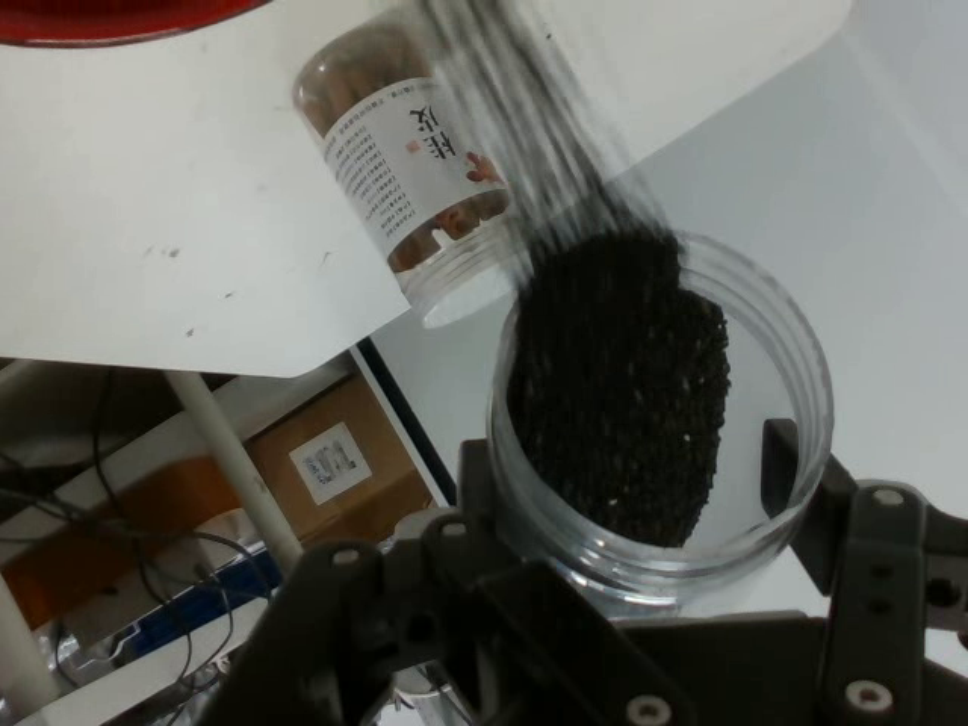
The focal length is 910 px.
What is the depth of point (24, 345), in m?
0.49
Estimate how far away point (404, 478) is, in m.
1.40
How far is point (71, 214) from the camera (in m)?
0.40
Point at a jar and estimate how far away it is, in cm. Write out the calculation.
Pixel: (425, 189)
Endpoints: (337, 40), (491, 300)
Span in the image = √((491 − 337)² + (300 − 40)²) = 302 px
True span ≈ 12.7 cm
Depth = focal length × true span / span in the image = 910 × 12.7 / 302 = 38.3 cm
